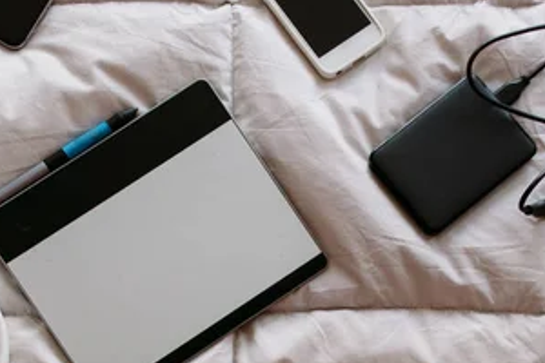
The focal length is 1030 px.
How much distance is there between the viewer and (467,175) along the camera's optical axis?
890 mm

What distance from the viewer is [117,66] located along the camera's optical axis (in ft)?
2.90

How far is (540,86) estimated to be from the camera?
0.91m

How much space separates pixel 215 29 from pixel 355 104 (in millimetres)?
137

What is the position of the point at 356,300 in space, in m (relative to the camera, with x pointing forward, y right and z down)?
(0.88, 0.07, 0.10)

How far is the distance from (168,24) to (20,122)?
0.15 meters

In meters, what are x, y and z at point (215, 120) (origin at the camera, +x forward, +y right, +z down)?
(0.88, -0.05, -0.05)

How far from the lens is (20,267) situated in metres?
0.85

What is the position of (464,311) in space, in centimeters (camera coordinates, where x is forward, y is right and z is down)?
(88, 16, 11)

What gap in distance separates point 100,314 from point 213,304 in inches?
3.7

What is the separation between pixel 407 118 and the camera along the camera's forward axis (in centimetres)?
91

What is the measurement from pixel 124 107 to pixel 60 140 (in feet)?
0.20

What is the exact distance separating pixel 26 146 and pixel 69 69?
0.08m

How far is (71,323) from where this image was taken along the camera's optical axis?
0.85m

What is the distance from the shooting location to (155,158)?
2.86ft

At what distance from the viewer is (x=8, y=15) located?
88 cm

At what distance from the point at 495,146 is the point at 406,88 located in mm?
91

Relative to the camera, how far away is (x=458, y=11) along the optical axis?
92cm
